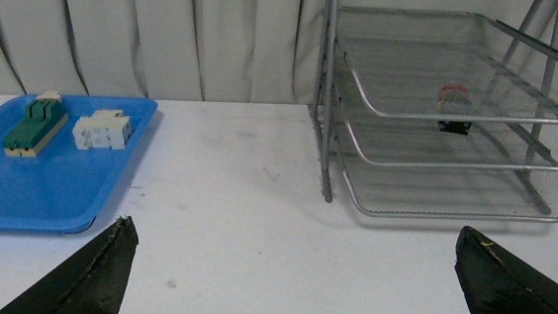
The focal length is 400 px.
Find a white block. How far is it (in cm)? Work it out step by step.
Position in the image: (102, 130)
Edge pixels: (73, 128), (132, 130)
Size in pixels = √((132 - 73)² + (130 - 128)²) = 59 px
Actual size ≈ 8.7 cm
Depth = focal length · actual size / size in pixels = 400 · 8.7 / 59 = 59.0 cm
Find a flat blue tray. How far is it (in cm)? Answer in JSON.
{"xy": [33, 177], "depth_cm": 54.5}
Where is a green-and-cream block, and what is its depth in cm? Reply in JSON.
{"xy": [35, 125], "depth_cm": 62.0}
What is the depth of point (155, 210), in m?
0.49
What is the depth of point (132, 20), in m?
0.66
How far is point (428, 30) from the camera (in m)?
0.65
